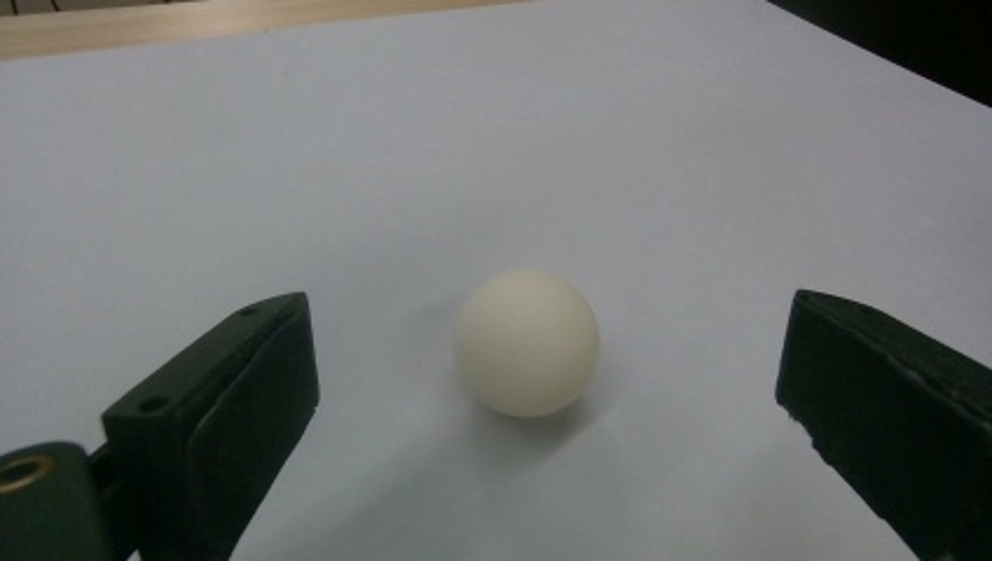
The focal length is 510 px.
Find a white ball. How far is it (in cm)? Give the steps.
Location: (525, 326)
Endpoints: (526, 272), (526, 417)
Apparent size = 417 − 272 = 145 px
True size ≈ 3.8 cm
Distance = focal length × true size ÷ apparent size = 510 × 3.8 ÷ 145 = 13.4 cm
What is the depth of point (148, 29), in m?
0.298
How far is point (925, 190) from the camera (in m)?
0.265
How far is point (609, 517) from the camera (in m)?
0.132
